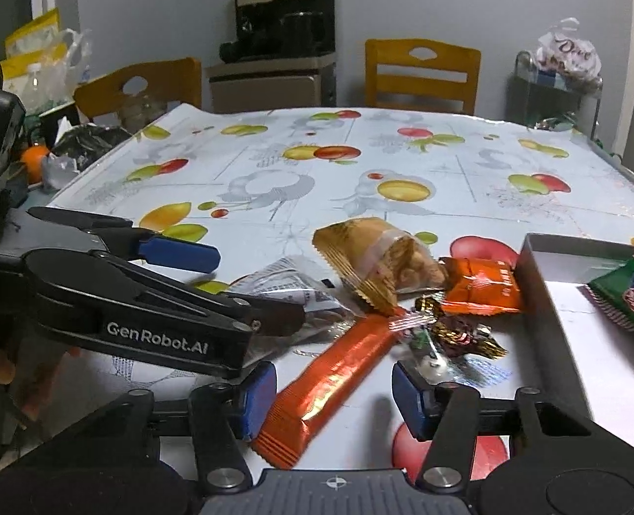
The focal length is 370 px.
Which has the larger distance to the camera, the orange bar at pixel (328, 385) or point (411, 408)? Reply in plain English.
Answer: Of the orange bar at pixel (328, 385) and point (411, 408), the one sitting further away is the orange bar at pixel (328, 385).
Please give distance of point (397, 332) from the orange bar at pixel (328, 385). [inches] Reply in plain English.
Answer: The orange bar at pixel (328, 385) lies at a distance from point (397, 332) of about 2.0 in.
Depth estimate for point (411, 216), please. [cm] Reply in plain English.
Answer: In camera coordinates, point (411, 216) has a depth of 32.2 cm.
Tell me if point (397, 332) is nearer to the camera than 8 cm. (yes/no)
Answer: no
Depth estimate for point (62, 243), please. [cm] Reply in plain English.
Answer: Measured from the camera, point (62, 243) is 13.5 cm away.
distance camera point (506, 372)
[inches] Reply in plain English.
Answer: In this image, the depth of point (506, 372) is roughly 6.9 in.
